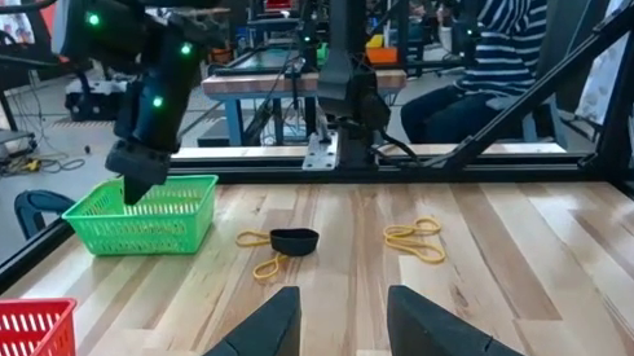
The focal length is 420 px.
Moving the red basket at pixel x=1, y=341 over to the green basket at pixel x=159, y=225 requires a horizontal shift in the frame to the right.
Vertical direction in the photo, the red basket at pixel x=1, y=341 to the green basket at pixel x=159, y=225: up.
